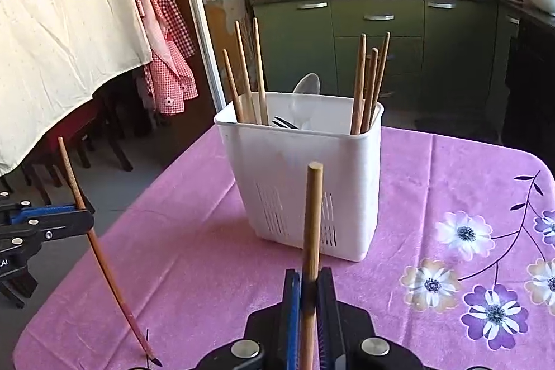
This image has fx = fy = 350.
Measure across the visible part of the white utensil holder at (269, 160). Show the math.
Real size ≈ 16.1 cm
Edges: (291, 246), (300, 94)
Size in pixels = √((300 - 291)² + (246 - 94)²) = 152 px
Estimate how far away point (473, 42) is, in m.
1.501
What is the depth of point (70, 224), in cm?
19.8
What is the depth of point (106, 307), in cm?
34.3
